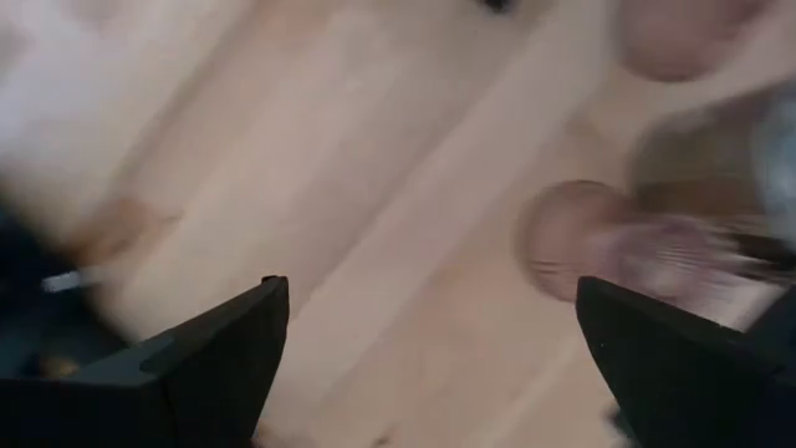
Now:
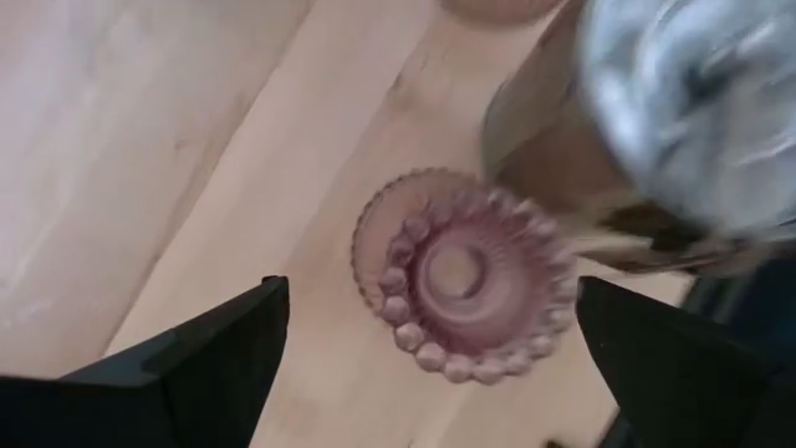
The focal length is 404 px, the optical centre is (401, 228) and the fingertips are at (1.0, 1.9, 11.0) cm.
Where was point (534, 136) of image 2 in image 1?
[699, 179]
